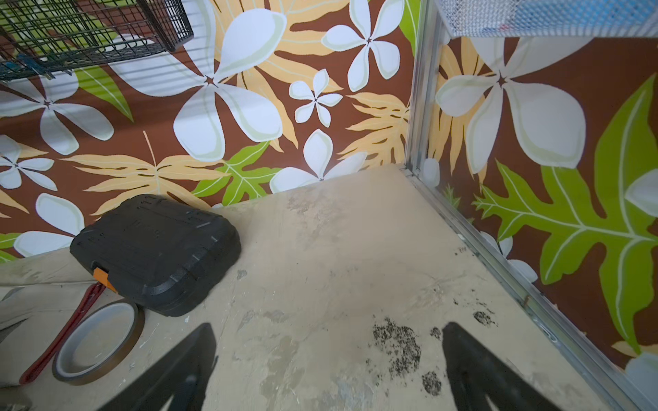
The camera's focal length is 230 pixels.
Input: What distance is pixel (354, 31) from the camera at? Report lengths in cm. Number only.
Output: 38.4
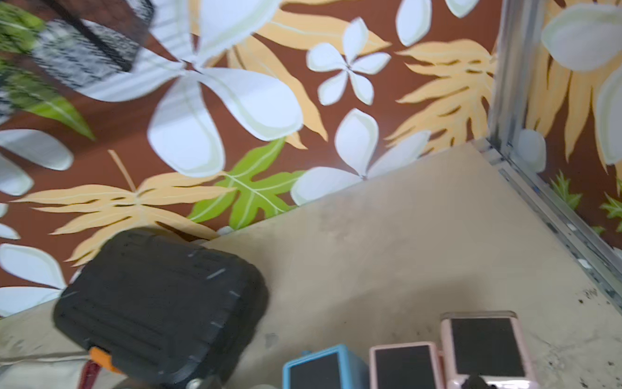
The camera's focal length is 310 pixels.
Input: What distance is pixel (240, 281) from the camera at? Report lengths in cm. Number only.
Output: 33.9
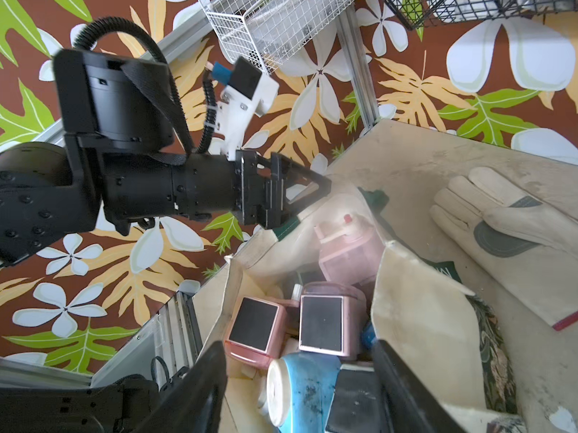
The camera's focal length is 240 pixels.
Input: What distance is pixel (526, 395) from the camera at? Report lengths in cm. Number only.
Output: 26.6
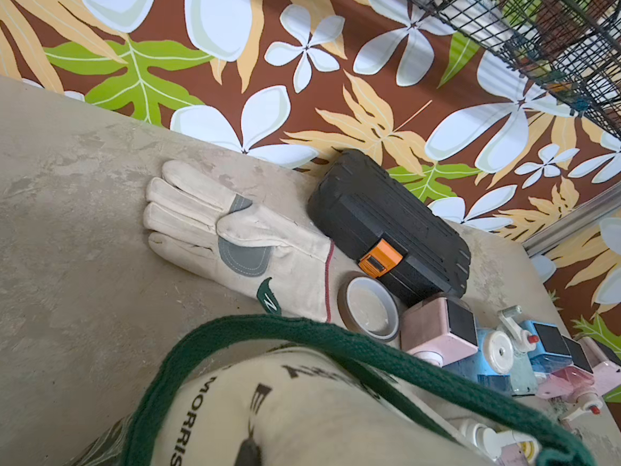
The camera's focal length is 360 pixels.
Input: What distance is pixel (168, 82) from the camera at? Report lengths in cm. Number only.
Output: 44.6
